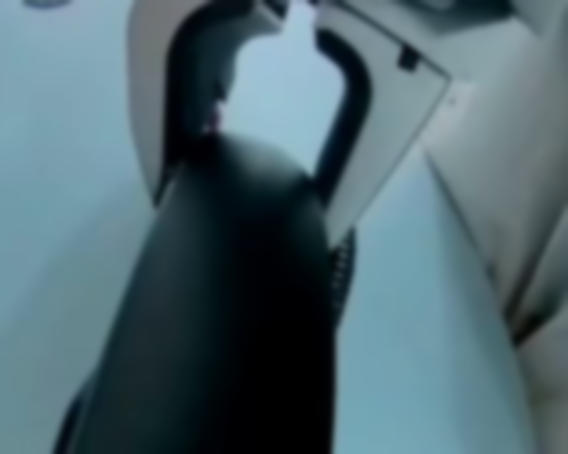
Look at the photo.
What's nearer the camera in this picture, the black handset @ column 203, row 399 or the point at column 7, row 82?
The black handset @ column 203, row 399
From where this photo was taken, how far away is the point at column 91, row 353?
3.8 in
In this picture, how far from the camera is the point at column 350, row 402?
4.9 in
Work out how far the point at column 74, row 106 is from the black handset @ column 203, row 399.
8.2 in
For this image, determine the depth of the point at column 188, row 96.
5.6 in
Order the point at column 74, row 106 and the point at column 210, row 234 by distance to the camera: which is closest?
The point at column 210, row 234
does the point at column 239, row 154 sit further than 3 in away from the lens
Yes
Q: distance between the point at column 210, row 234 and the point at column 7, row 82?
8.9 in
